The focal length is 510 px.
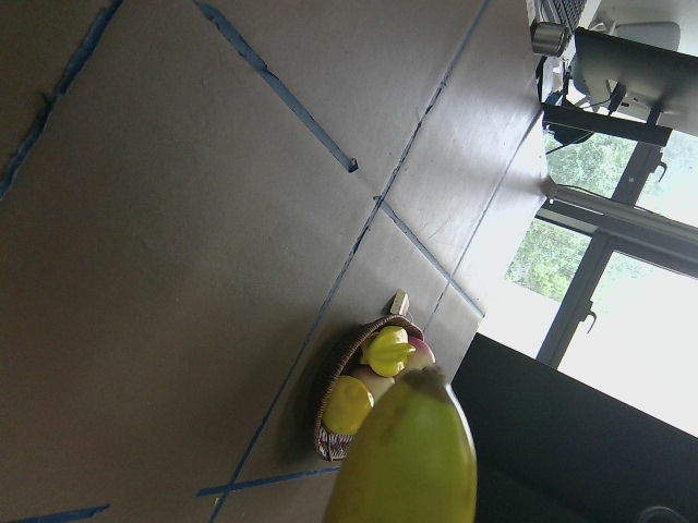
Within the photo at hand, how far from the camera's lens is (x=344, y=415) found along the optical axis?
64.6 cm

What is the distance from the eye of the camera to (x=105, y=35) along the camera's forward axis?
29.5 cm

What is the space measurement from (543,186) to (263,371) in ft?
3.351

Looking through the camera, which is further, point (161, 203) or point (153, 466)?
point (153, 466)

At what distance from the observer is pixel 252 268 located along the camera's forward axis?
0.486 meters

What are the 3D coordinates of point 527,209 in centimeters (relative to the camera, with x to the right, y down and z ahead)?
(44.9, -13.8, 128.2)

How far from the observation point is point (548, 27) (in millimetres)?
922

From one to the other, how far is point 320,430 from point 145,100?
1.607 feet

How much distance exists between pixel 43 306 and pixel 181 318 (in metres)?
0.121

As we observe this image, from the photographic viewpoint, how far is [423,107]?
0.640 metres

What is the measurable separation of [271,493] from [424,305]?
413 mm

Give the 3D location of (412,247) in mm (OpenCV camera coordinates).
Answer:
(97, -26, 781)

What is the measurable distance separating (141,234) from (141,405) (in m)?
0.160

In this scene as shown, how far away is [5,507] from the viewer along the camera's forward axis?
0.361 m

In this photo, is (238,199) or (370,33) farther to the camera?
(370,33)

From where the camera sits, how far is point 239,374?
534mm

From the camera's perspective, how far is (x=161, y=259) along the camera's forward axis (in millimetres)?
393

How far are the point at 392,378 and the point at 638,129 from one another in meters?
0.813

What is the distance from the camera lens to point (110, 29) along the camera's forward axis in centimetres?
29.6

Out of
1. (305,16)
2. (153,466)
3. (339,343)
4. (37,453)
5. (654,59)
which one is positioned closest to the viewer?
(37,453)

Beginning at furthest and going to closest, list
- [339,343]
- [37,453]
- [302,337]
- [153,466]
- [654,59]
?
1. [654,59]
2. [339,343]
3. [302,337]
4. [153,466]
5. [37,453]

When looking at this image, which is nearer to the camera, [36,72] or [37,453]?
[36,72]

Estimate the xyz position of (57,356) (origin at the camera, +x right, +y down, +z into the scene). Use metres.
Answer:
(-0.202, 0.064, 0.350)
